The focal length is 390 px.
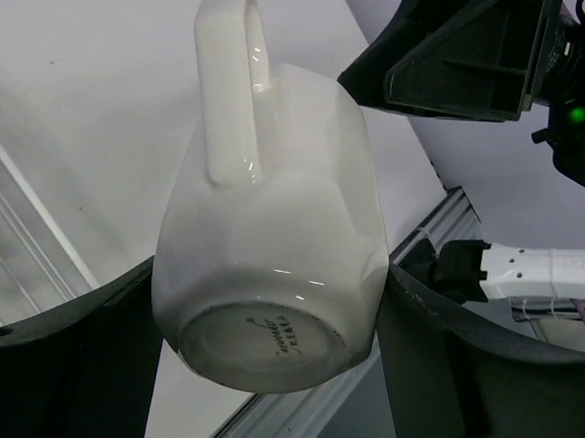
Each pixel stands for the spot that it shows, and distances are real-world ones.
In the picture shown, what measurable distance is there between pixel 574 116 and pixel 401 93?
183 millimetres

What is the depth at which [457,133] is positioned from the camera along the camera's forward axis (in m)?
0.763

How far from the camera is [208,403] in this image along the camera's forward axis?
426mm

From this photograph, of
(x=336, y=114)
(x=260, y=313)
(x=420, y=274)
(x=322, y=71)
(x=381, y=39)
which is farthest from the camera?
(x=322, y=71)

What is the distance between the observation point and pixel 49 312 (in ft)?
0.297

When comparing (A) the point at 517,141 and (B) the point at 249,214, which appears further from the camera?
(A) the point at 517,141

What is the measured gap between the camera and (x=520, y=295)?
488mm

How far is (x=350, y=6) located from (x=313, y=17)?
15.9 cm

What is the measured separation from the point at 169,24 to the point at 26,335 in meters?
0.522

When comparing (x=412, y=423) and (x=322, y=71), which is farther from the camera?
(x=322, y=71)

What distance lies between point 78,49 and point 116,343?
44.4 centimetres

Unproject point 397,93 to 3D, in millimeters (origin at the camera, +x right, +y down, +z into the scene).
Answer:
(48, -58, 177)

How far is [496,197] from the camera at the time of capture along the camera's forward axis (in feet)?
2.544

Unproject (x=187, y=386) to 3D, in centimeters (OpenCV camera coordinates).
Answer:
(-11.4, 18.2, 41.8)

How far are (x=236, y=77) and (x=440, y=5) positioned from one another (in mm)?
188

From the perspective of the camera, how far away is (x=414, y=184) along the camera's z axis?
2.405 ft

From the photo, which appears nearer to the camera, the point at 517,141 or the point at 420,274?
the point at 420,274

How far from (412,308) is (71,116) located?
1.413ft

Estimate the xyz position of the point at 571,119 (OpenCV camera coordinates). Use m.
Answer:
(0.202, -0.072, 0.278)

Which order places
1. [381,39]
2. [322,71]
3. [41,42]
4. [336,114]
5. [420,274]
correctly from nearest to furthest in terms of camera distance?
1. [336,114]
2. [381,39]
3. [41,42]
4. [420,274]
5. [322,71]

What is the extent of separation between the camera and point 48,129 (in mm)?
394

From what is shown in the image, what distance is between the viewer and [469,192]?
809 mm

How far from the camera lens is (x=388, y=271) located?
12.6cm
